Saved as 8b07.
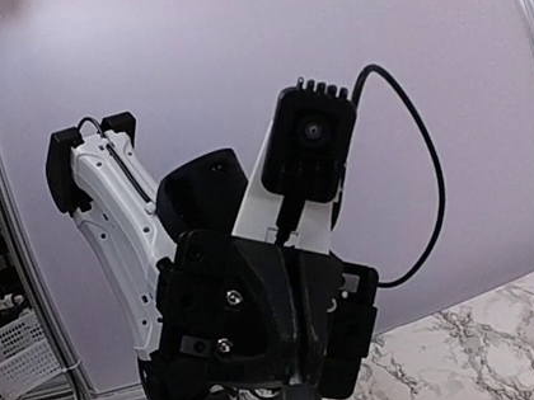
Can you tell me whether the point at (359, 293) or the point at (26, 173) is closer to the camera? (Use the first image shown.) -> the point at (359, 293)
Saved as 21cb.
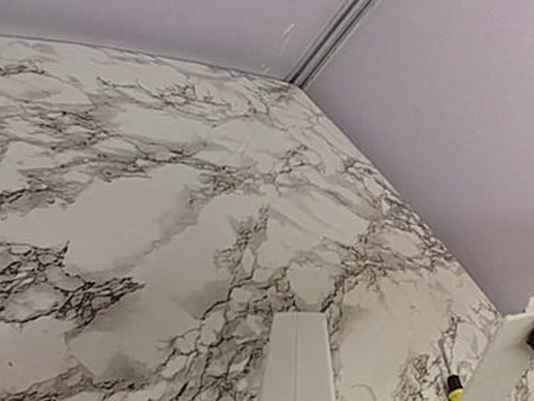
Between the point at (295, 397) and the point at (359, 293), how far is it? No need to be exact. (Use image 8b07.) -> 12 cm
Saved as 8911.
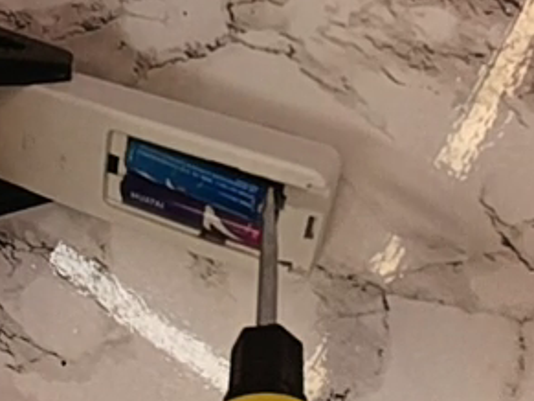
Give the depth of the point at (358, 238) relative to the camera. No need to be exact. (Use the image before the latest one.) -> 55 cm
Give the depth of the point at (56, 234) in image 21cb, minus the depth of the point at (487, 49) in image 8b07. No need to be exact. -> -44 cm
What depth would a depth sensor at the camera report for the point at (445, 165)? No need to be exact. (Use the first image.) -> 75 cm
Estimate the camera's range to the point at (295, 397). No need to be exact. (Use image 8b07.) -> 11 cm
